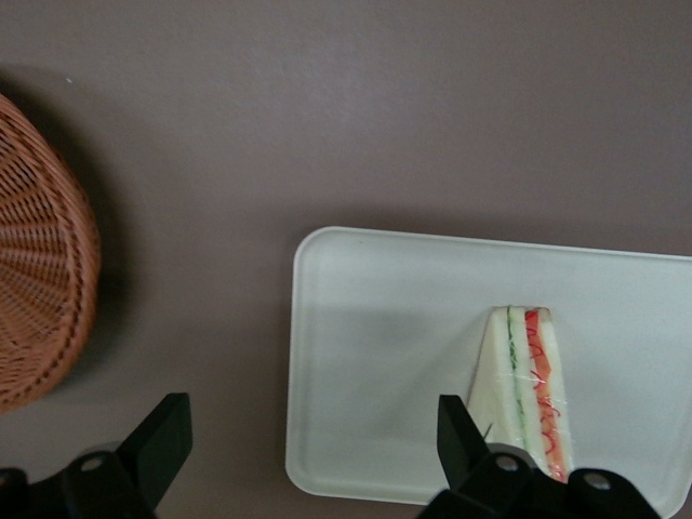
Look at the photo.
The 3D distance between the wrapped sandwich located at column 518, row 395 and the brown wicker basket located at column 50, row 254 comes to 39.0 cm.
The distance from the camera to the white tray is 36.5 cm.
